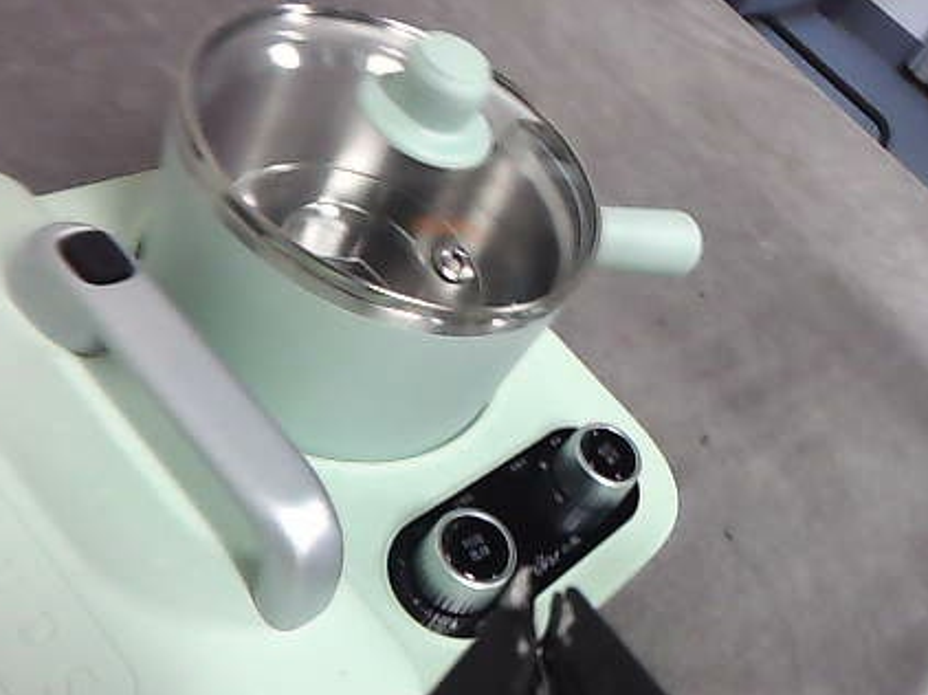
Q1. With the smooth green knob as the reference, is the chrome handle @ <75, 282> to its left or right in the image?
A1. Left.

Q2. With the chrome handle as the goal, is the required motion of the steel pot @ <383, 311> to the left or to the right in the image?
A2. Left.

